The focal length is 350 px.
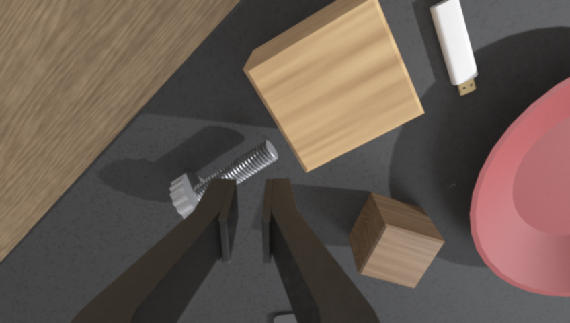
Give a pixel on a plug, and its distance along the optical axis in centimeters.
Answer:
(455, 44), 16.9 centimeters

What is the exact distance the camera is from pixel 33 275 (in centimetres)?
23.6

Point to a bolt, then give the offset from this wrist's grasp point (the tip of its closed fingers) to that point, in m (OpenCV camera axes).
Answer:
(238, 169), offset (-0.013, -0.008, 0.065)

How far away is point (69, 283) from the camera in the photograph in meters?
0.24

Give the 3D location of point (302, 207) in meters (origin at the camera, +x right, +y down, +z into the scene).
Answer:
(0.011, 0.028, 0.214)

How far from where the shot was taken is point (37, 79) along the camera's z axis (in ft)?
2.92

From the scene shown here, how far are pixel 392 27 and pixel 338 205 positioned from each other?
0.10 metres

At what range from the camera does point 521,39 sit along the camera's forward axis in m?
0.17

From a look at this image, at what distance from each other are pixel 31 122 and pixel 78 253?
907 millimetres

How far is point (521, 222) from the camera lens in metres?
0.21

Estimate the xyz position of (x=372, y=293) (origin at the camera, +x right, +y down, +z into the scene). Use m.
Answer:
(0.060, 0.091, 0.244)

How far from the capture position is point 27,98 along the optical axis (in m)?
0.91

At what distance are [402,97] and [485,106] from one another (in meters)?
0.08

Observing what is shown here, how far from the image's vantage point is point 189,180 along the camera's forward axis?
192 millimetres

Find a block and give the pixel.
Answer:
[334,81]

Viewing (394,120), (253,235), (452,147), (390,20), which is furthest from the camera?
(253,235)

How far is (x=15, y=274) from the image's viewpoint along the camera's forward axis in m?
0.24

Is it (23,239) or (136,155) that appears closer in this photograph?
(136,155)

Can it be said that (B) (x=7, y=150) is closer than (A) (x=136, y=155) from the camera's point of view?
No
